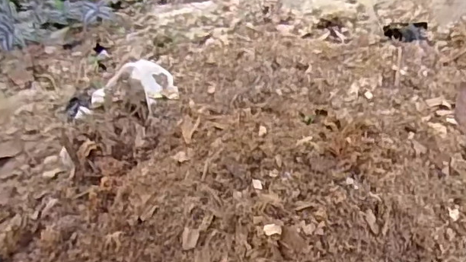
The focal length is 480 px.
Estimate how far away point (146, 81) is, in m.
0.89
